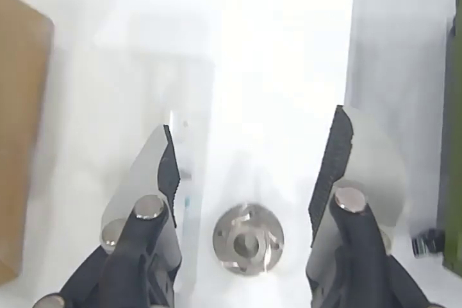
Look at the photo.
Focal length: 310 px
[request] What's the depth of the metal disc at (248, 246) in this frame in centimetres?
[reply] about 24.3 cm
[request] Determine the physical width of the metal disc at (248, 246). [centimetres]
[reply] about 5.7 cm
